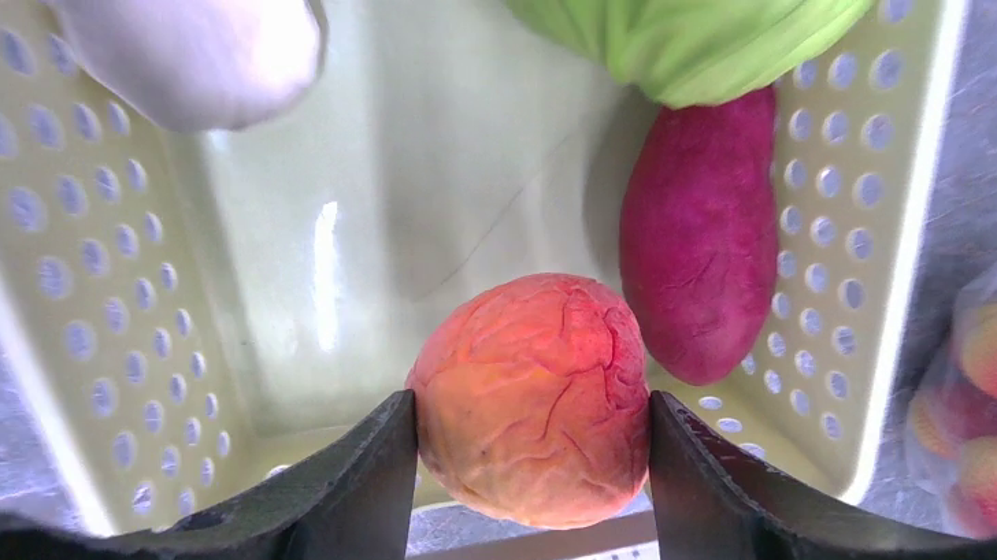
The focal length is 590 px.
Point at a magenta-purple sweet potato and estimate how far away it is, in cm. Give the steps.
Position in the image: (697, 232)
Opposite edges: (621, 236), (775, 236)
Size in the image = 775 - 621 = 154 px
Actual size ≈ 4.8 cm
Depth = focal length · actual size / size in the image = 590 · 4.8 / 154 = 18.4 cm
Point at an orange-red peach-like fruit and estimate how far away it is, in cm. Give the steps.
Position in the image: (527, 382)
Opposite edges: (523, 279), (531, 525)
Size in the image = √((531 - 523)² + (525 - 279)²) = 246 px
Actual size ≈ 5.8 cm
Depth = focal length · actual size / size in the image = 590 · 5.8 / 246 = 13.9 cm
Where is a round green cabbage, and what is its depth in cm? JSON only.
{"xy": [697, 51], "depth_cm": 12.1}
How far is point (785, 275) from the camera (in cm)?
19.6
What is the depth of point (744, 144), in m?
0.177
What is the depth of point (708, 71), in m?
0.126
